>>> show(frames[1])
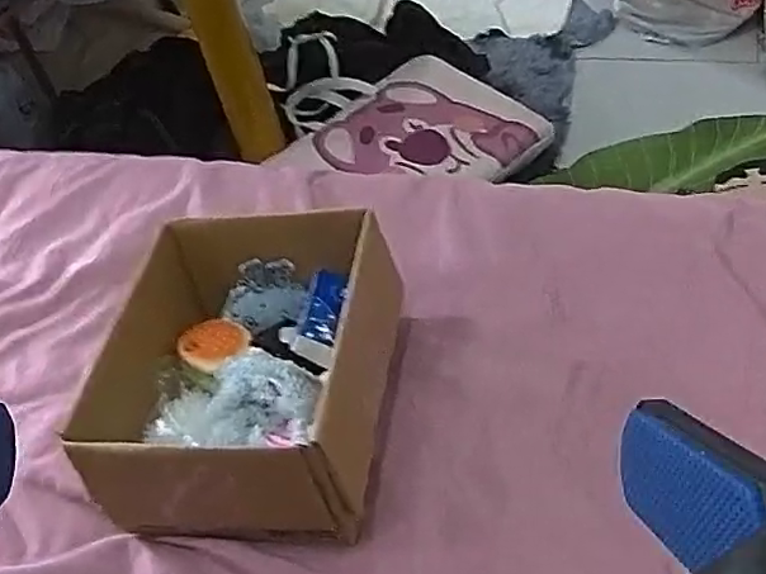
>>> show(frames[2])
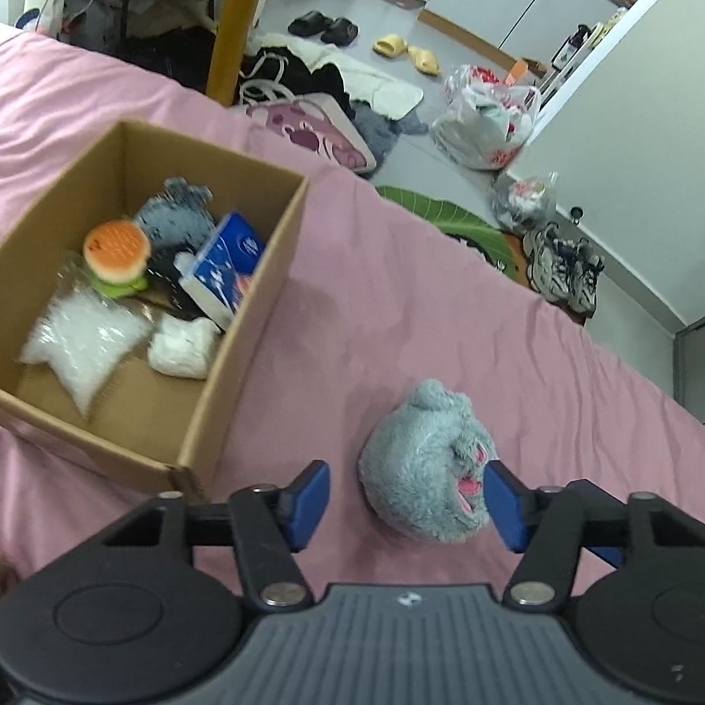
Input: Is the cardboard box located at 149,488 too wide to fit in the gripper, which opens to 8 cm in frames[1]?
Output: yes
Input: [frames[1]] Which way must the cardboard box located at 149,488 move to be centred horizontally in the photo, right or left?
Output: right
